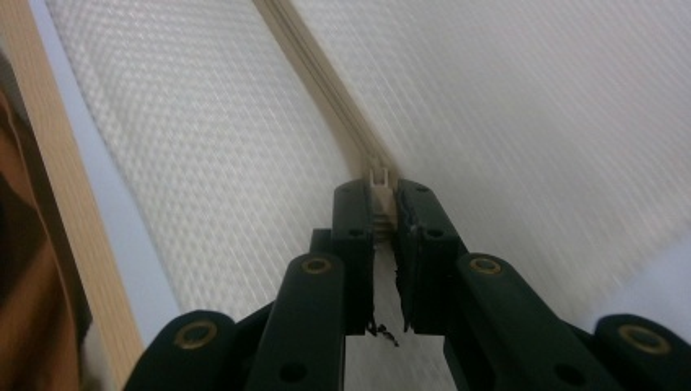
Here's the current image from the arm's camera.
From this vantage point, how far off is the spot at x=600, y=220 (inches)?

4.6in

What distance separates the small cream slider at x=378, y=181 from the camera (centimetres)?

11.0cm

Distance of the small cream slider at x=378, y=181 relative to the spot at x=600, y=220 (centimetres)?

7.6cm

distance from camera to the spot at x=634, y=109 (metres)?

0.143m

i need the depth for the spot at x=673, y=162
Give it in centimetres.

13.2cm

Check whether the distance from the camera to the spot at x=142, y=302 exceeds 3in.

yes

